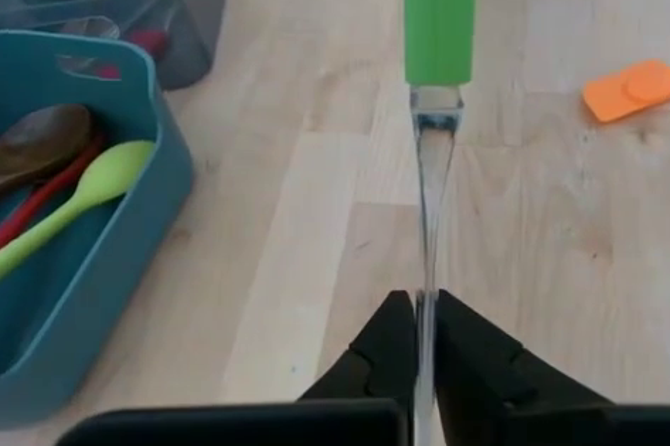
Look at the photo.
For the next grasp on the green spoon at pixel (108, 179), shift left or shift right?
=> left
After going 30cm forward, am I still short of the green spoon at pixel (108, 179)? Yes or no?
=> No
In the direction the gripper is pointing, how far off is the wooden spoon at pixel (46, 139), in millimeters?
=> 181
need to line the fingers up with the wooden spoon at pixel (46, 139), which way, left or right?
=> left
